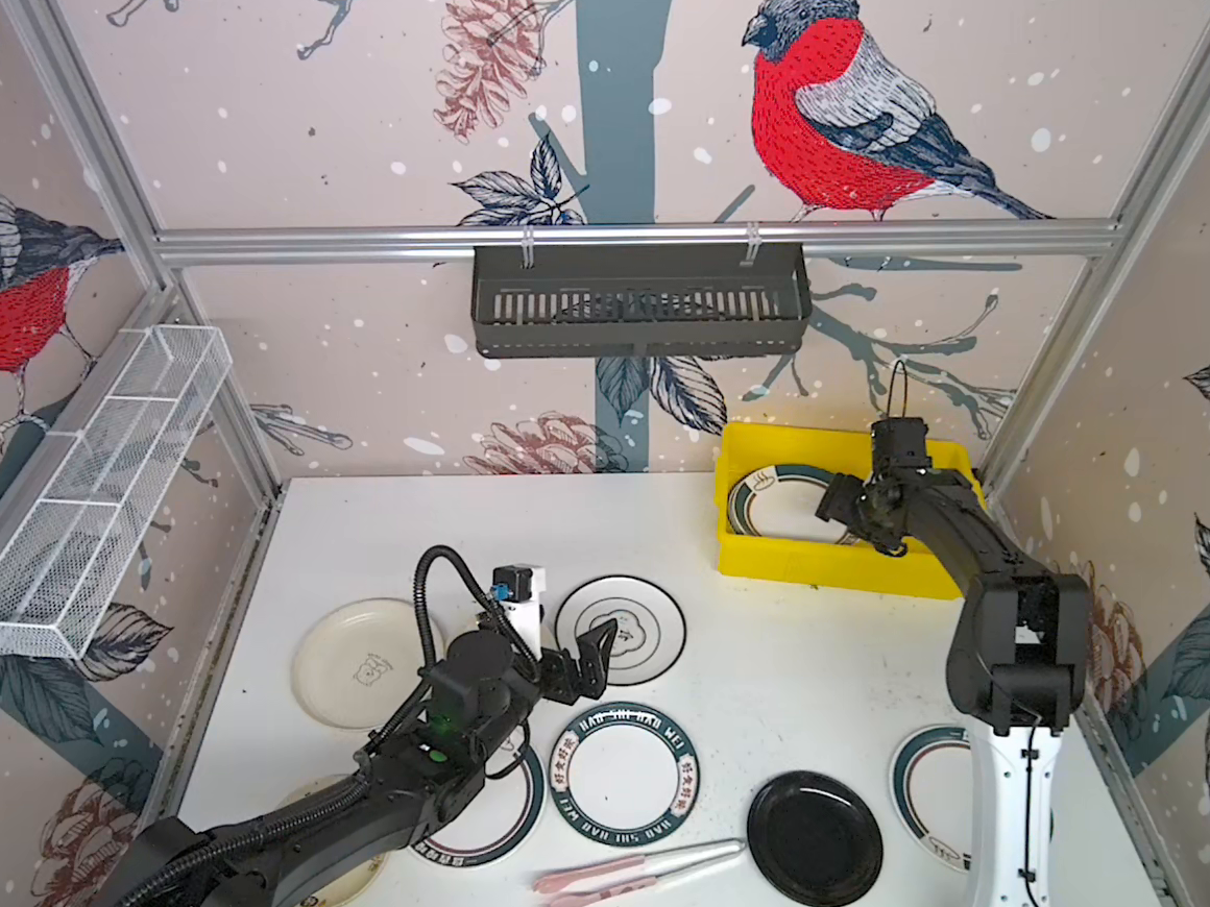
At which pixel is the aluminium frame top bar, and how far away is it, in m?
(466, 250), 0.942 m
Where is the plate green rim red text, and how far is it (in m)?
(624, 773), 0.914 m
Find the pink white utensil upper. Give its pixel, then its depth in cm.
(546, 882), 81.8 cm
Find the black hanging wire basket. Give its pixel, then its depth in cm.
(530, 310), 96.7 cm
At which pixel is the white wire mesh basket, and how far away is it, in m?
(99, 476), 0.822 m
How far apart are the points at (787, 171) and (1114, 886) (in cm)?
90.9
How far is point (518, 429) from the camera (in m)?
1.231
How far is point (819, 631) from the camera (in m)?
1.077
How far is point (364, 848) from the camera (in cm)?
56.0
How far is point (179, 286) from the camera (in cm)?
100.1
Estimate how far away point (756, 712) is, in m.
0.977
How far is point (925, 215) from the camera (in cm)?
97.0
